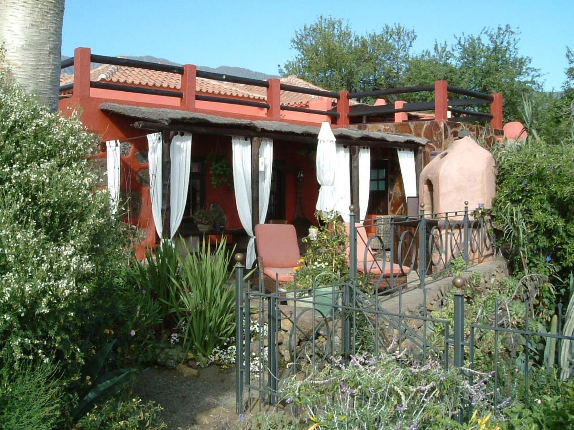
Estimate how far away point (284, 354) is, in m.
5.47
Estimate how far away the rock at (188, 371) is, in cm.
547.3
